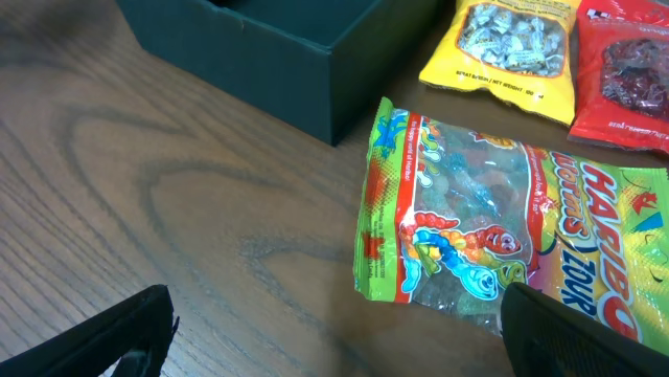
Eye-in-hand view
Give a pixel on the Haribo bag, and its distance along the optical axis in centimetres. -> (491, 224), 18 centimeters
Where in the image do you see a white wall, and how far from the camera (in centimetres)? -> I can't spot any white wall.
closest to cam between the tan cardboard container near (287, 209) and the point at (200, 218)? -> The camera can't see the tan cardboard container from here.
